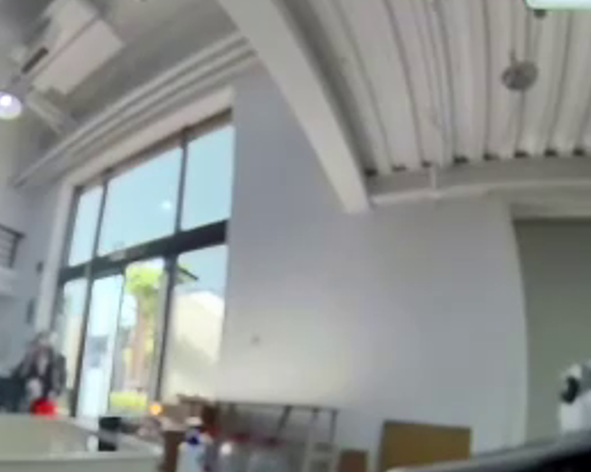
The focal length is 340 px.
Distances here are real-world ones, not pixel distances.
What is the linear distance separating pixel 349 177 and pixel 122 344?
3.083 meters

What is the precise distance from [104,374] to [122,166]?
3.240 m

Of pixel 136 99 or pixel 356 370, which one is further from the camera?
pixel 136 99

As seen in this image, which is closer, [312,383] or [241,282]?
[312,383]

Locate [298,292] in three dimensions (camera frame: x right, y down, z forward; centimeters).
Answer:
(3.8, 45.4, 299.7)

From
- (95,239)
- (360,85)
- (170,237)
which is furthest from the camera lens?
(95,239)

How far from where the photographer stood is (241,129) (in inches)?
159.21

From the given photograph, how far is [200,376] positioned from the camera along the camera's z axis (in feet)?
10.323

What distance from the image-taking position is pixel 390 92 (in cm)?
242.2

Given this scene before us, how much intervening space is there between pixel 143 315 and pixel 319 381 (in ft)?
7.594

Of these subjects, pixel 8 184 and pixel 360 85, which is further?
pixel 8 184

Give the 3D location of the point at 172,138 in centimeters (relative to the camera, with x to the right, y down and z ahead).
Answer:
(-158.8, -143.1, 488.3)

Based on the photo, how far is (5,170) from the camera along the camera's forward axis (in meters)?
4.942

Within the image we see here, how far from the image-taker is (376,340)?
8.686 ft

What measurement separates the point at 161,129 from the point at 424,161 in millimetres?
3380

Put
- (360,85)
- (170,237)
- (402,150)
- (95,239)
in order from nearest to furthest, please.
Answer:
(360,85), (402,150), (170,237), (95,239)

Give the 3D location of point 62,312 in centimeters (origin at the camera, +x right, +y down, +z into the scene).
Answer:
(-339.1, 96.0, 432.3)

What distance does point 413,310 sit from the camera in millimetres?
2679

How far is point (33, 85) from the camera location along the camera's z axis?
4.290 m

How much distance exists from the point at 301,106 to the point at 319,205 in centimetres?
125.2

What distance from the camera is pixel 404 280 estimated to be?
2801 mm

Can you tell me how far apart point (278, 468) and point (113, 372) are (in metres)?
2.734

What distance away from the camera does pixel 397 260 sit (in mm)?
2887
